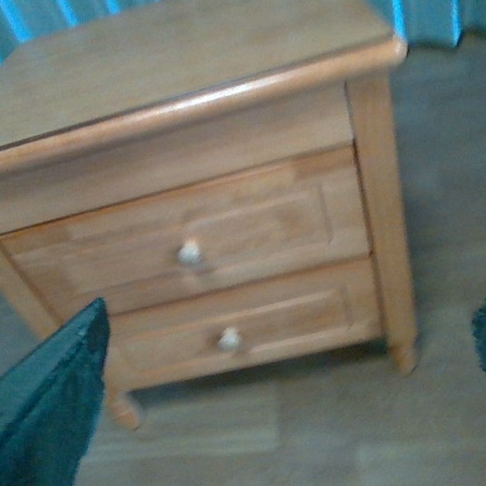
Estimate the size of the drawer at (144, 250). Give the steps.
Real size ≈ 36.9 cm
Edge pixels: (26, 278), (360, 200)
Size in the image = √((360 − 26)² + (278 − 200)²) = 343 px
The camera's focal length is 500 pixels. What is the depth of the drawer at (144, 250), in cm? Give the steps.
Depth = focal length × real size ÷ size in the image = 500 × 36.9 ÷ 343 = 53.8 cm
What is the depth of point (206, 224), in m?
0.513
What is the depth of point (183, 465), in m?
0.685
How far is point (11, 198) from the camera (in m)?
0.487
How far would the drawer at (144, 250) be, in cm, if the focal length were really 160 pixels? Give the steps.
Depth = focal length × real size ÷ size in the image = 160 × 36.9 ÷ 343 = 17.2 cm
